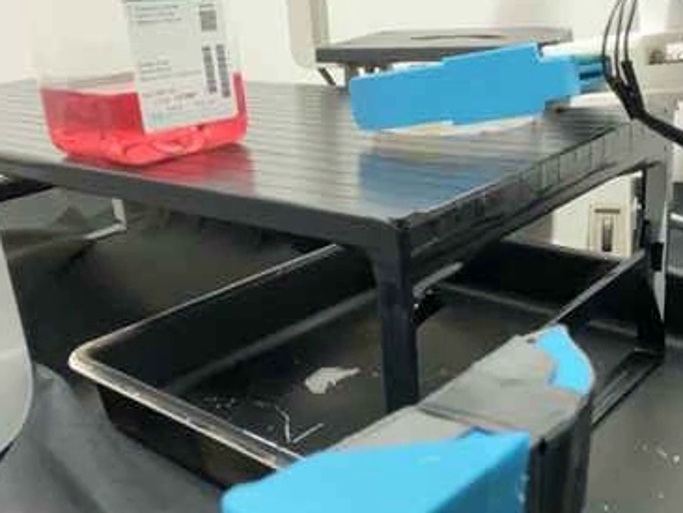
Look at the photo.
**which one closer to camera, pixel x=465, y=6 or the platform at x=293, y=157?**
the platform at x=293, y=157

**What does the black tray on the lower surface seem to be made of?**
It seems to be made of plastic.

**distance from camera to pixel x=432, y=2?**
roughly 89.5 cm

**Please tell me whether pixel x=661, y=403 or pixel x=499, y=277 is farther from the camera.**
pixel x=499, y=277

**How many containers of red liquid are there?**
Just one.

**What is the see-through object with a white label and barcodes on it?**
It is a clear bottle partly filled with a liquid.

